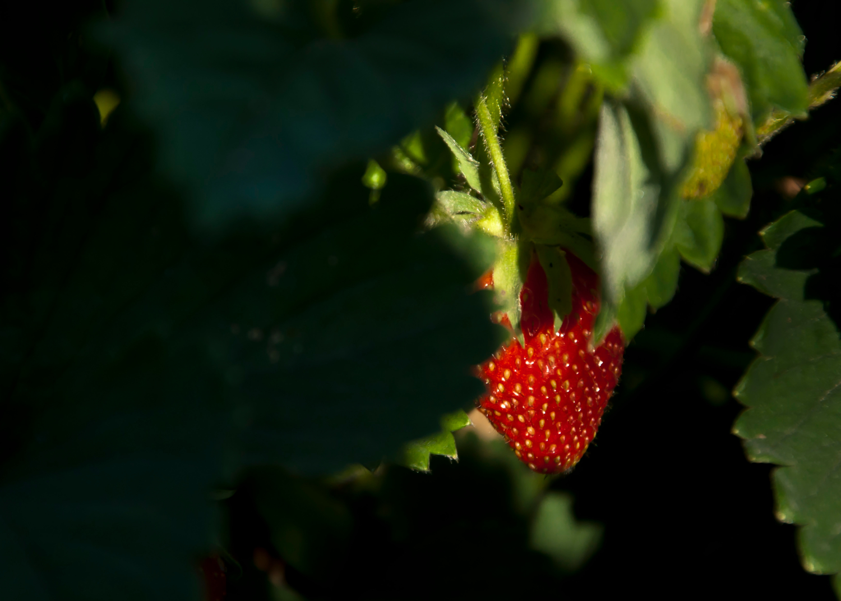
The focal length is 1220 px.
Q1. Range to the green sepal at (509, 279) (cm)? Number only.
A1. 18.5

Q2. Please report the distance between the lens and the strawberry stem at (496, 158). Answer in cm. Number only.
A2. 17.5

Q3. Find the distance between the red strawberry at (553, 375) and the camera. Answer in cm. Number only.
A3. 20.0

Q4. Estimate how far from the lens pixel (569, 12) is. Answer in cm. Number only.
A4. 12.8

Q5. Measure how much further back pixel (567, 117) is relative to pixel (37, 156). Answer in cm. Number only.
A5. 6.0

Q6. Estimate the camera's range to pixel (684, 458). Answer in cm. Number only.
A6. 25.5

